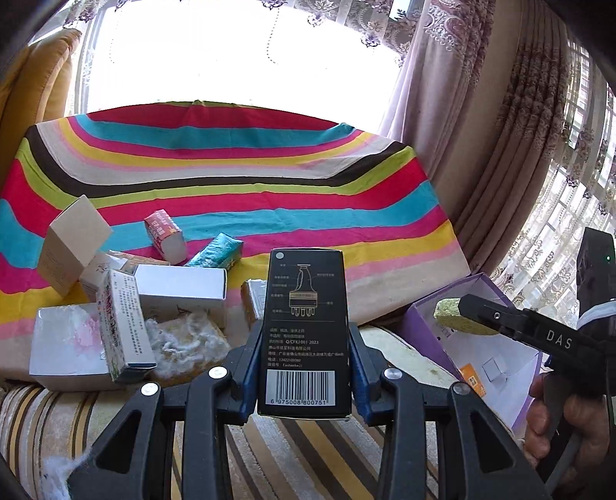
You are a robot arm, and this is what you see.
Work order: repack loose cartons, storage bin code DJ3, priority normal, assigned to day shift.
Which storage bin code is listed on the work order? DJ3
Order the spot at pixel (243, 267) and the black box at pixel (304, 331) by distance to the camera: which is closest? The black box at pixel (304, 331)
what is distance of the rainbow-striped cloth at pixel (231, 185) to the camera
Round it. ~16 inches
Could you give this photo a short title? Sorting Clutter by a Bright Window
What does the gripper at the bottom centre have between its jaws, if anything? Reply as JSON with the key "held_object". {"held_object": "black box with a barcode"}
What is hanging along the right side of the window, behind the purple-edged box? Curtains
